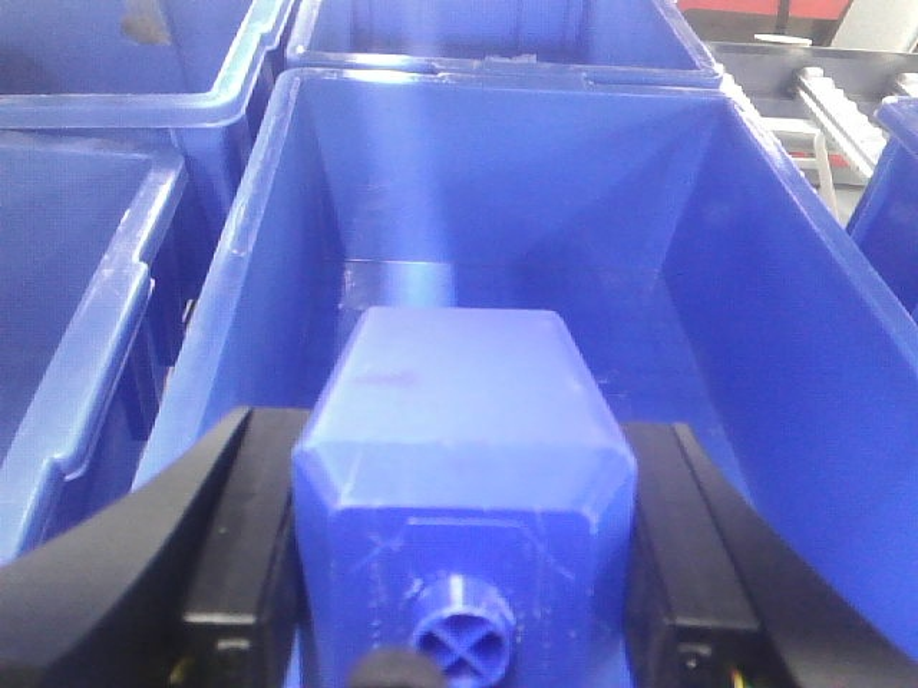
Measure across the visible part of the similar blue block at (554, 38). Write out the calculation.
True span ≈ 34.4 cm
Edges: (293, 29), (702, 44)
Span in pixels = √((702 - 293)² + (44 - 29)²) = 409 px
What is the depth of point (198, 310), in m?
0.33
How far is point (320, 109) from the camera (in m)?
0.54
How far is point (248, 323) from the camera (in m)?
0.36
